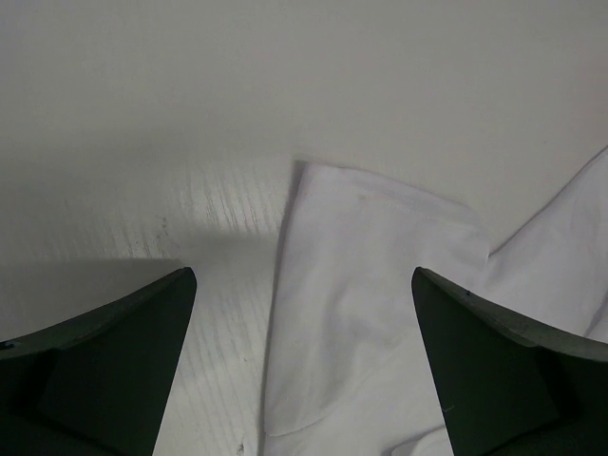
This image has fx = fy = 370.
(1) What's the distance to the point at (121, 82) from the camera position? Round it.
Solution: 5 in
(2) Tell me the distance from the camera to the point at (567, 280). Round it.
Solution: 16 in
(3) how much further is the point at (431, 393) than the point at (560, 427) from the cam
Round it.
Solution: 8 in
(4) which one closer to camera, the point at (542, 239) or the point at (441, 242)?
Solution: the point at (441, 242)
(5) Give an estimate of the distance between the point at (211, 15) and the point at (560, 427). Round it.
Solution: 7 in
